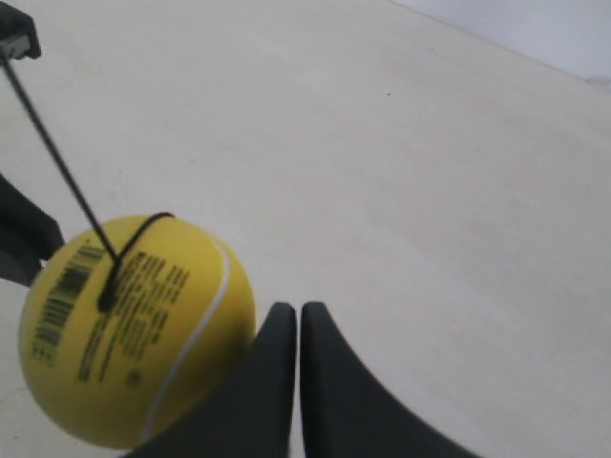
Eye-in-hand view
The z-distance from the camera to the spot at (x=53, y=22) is 51.4 cm.
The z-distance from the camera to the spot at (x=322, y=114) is 41.6 cm.
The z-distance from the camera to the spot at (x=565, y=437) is 24.5 cm.
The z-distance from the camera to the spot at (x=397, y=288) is 30.3 cm.
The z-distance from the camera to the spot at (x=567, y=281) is 30.6 cm.
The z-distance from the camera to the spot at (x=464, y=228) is 33.4 cm.
